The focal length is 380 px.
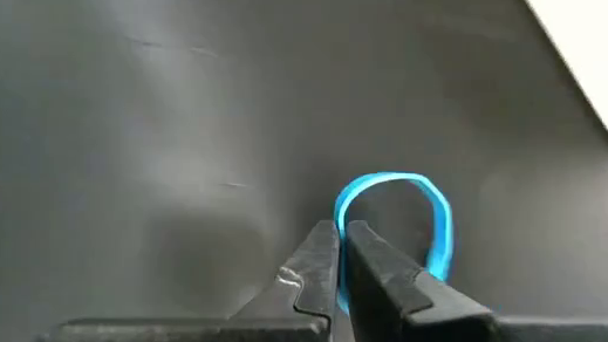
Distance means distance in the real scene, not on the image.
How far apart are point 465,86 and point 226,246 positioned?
111 millimetres

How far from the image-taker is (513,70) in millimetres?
148

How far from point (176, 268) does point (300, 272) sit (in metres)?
0.086

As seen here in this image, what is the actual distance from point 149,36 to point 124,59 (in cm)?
1.3

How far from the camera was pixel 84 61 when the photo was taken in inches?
5.90

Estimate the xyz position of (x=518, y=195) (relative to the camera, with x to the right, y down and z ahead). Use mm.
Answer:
(82, 9, 144)

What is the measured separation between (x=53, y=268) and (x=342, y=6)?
0.150 metres

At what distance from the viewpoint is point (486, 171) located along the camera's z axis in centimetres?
14.5

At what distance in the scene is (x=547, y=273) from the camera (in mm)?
141

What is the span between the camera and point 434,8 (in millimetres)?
151

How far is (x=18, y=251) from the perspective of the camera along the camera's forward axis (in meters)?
0.143

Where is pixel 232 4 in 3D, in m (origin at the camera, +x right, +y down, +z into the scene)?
(-0.028, -0.066, 0.152)

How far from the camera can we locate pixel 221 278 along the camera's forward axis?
0.142m

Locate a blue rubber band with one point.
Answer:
(397, 190)

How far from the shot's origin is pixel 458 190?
0.145m
